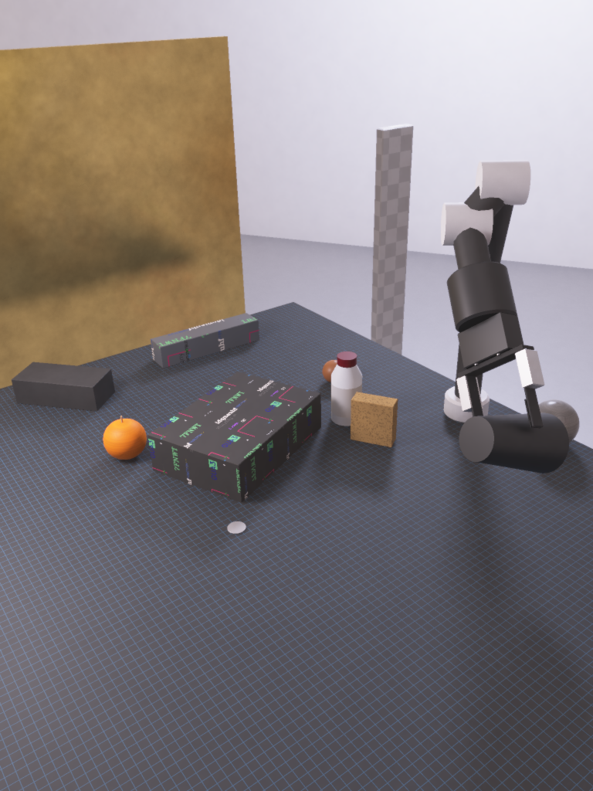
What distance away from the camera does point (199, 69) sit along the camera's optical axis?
4.852 ft

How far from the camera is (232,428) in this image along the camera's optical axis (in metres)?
1.001

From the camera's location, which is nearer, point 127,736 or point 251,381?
point 127,736

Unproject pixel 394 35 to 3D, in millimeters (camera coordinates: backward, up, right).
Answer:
(-3834, 1918, 521)

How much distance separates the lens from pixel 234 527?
2.975 feet

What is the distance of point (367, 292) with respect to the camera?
3.767 meters

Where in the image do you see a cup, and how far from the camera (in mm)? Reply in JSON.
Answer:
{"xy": [515, 442], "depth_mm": 777}

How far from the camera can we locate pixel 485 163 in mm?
864

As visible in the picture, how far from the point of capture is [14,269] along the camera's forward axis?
141.2 cm

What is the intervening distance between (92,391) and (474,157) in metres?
3.359

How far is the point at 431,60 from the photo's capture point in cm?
381.9

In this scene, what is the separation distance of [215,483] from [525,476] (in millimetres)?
425

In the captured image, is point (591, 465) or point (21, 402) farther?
point (21, 402)

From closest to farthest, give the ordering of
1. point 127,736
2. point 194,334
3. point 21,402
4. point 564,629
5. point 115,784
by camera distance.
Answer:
point 115,784
point 127,736
point 564,629
point 21,402
point 194,334

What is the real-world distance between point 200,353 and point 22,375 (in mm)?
314

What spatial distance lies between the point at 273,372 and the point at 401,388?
0.230 meters

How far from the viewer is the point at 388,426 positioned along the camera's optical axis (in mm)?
1044

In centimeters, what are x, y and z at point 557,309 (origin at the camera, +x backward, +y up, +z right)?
(-350.4, 42.0, 127.1)
